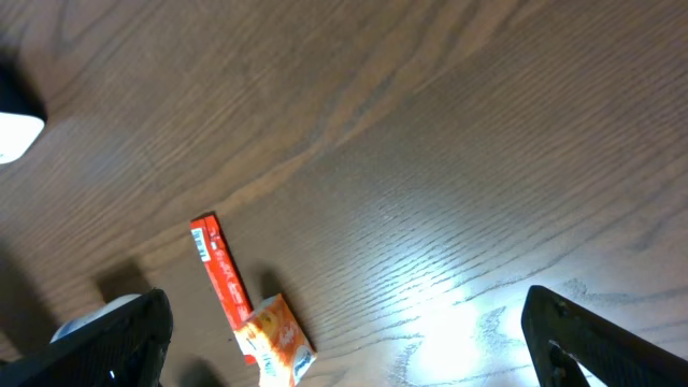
Seen from the camera, the spot at (290, 71) lies at a depth of 0.285 m.
Seen from the camera, the spot at (399, 273) lies at a depth of 0.298 m.
Seen from the camera, the spot at (249, 130) lies at a depth of 0.307 m.
Seen from the camera, the spot at (549, 269) lies at a depth of 0.261 m.
